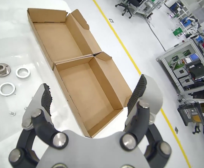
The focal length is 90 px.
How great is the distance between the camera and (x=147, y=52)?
2622 mm

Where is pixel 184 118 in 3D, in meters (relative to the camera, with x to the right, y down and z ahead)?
(2.094, 0.891, 2.402)

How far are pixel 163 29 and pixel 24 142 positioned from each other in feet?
18.53

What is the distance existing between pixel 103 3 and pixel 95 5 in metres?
0.46

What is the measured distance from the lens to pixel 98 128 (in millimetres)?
382

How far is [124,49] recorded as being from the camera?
2.06 meters

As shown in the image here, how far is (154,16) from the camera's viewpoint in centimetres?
418.9

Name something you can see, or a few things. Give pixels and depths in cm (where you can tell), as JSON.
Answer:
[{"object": "metal ring", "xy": [7, 88]}, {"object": "cardboard box", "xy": [86, 84], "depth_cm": 47.9}]

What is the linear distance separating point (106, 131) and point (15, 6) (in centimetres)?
81.2

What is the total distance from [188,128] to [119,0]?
4305mm

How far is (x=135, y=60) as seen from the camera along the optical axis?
2134 mm

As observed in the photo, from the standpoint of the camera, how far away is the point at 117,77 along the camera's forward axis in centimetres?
66.6

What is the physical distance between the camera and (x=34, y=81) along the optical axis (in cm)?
35.3

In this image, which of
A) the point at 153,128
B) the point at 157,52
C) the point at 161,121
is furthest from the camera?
the point at 157,52

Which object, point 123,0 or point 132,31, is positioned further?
point 123,0

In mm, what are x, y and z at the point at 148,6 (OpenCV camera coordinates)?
(1753, -2898, 3235)

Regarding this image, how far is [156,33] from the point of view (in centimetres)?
355.0

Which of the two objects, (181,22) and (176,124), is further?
(181,22)
